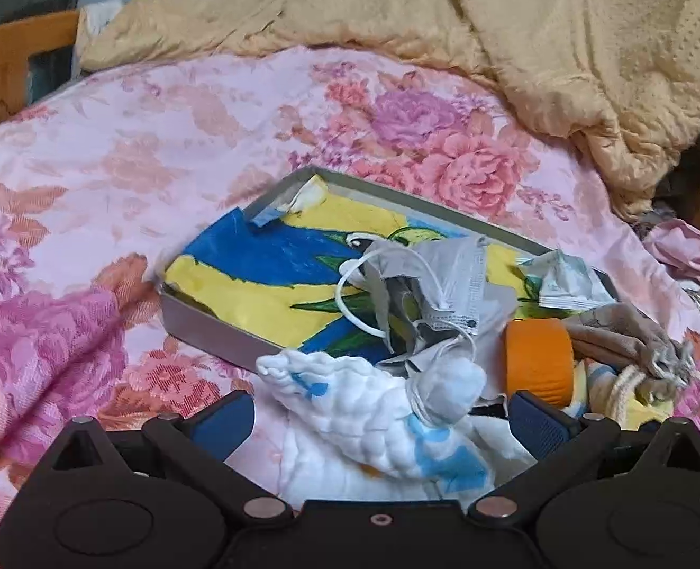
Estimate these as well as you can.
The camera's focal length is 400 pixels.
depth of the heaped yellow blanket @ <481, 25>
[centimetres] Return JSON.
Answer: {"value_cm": 54.9}
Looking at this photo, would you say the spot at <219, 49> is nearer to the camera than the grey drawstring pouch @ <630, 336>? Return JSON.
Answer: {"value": false}
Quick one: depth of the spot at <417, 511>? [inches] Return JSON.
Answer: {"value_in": 2.3}
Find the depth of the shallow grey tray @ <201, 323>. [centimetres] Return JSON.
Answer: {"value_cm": 22.3}
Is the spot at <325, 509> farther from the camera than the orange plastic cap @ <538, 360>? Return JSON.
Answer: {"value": false}
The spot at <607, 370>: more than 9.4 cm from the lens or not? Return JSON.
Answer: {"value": true}
